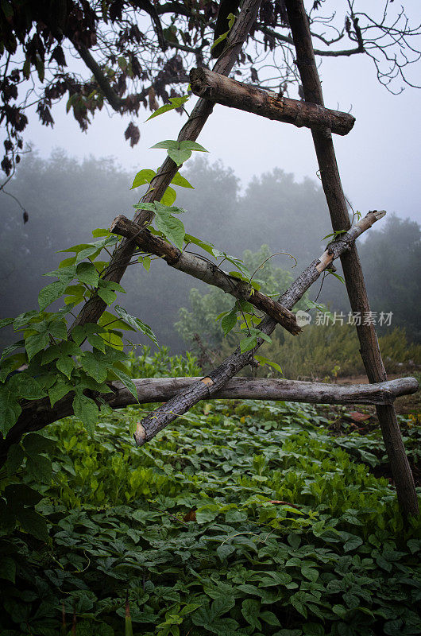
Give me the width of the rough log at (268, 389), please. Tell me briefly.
Something like 0.05m.

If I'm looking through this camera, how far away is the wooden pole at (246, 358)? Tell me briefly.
1.43m.

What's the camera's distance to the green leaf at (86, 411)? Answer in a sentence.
The camera is 1.11m from the green leaf at (86, 411).

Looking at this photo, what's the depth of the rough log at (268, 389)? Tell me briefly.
Approximately 1.47m.

